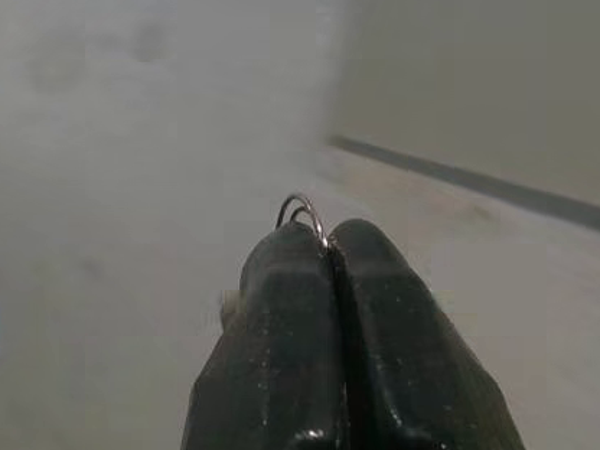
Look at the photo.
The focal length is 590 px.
Input: Depth to the surface at (276,273), please. Answer in a sentence.
Output: As far as I can tell, the surface at (276,273) is 7.5 centimetres from the camera.
Input: What is the depth value of the surface at (193,28)? Answer in a sentence.
Output: The camera sees the surface at (193,28) at a depth of 29.0 centimetres.
Input: Looking at this photo, what's the depth of the surface at (294,243)? Answer in a sentence.
Output: The camera is separated from the surface at (294,243) by 8.5 centimetres.
Input: How far back from the lens is the surface at (446,173)? Answer in a sentence.
Output: The camera sees the surface at (446,173) at a depth of 23.9 centimetres.
Input: From the camera, how far is the surface at (553,331)? Answer in a sentence.
Output: Seen from the camera, the surface at (553,331) lies at a depth of 23.8 centimetres.
